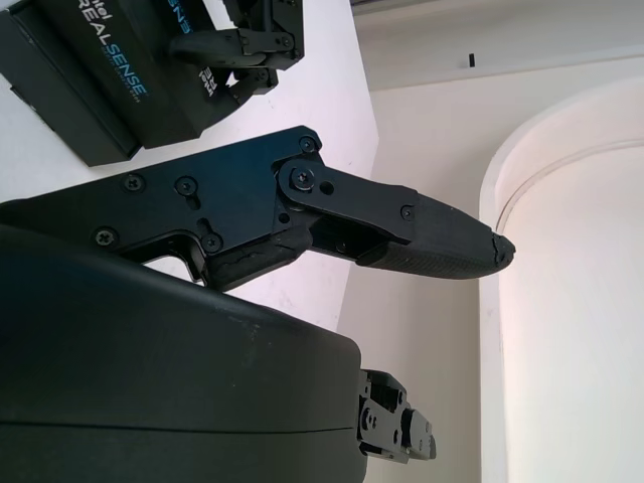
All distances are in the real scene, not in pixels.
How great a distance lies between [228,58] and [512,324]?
856 mm

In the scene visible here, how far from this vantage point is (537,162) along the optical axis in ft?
3.439

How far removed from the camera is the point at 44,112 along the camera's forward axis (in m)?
0.222

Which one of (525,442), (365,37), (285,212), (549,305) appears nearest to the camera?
(285,212)

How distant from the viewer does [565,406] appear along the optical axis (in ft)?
2.504

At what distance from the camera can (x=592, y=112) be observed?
0.971m

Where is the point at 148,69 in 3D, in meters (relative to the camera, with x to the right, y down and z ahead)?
(-0.099, -0.094, 0.213)

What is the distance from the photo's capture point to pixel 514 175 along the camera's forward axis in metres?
1.032

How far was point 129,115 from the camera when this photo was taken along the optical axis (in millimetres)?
235

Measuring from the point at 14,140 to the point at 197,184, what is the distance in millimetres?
204

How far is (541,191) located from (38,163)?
1.105m

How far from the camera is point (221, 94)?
0.267 m

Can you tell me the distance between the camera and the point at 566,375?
2.596 feet

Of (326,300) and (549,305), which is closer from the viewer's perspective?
(326,300)

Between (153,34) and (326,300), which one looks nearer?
(153,34)

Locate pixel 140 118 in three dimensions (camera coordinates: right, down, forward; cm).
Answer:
(-11.4, -7.5, 23.6)

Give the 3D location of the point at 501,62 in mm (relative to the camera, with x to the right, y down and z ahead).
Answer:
(554, -582, 1271)

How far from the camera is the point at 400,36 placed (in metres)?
1.522

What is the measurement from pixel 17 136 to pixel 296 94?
37.8 centimetres

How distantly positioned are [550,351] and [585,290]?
0.544 ft

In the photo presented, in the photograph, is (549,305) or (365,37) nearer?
(549,305)

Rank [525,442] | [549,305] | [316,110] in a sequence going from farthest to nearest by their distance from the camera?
[549,305] → [525,442] → [316,110]

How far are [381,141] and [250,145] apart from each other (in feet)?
4.111
